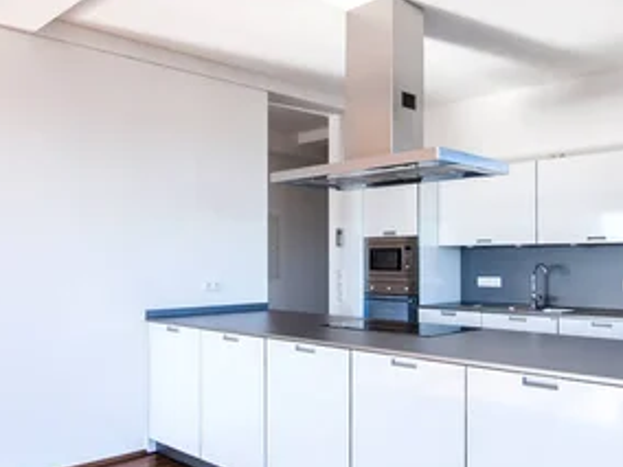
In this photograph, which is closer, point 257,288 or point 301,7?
point 301,7

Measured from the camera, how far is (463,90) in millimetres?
5417

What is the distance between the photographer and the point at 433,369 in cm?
252

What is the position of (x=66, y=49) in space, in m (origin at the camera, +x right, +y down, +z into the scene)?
(-1.45, -1.09, 3.87)

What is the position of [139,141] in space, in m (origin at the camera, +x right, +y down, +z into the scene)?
(-1.10, -0.58, 4.16)

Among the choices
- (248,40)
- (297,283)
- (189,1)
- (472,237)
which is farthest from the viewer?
(297,283)

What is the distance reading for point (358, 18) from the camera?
11.6ft

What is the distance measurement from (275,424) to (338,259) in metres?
2.80

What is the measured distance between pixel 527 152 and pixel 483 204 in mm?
561

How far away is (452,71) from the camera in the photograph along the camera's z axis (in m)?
4.86

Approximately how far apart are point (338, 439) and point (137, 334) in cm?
177

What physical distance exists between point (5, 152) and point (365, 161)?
1.98m

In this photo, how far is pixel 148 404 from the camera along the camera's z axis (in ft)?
13.6

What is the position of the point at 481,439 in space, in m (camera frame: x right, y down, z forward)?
(0.62, 0.76, 2.37)

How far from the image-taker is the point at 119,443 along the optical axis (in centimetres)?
401

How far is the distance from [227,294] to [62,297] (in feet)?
3.88

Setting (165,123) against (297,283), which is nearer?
(165,123)

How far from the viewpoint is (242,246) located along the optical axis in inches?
185

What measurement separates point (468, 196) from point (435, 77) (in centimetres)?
100

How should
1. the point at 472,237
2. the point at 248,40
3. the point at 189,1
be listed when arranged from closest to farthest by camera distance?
the point at 189,1 → the point at 248,40 → the point at 472,237

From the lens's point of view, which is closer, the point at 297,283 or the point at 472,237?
the point at 472,237

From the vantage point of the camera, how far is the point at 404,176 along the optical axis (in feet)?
11.6

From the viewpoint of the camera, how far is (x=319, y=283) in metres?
8.96
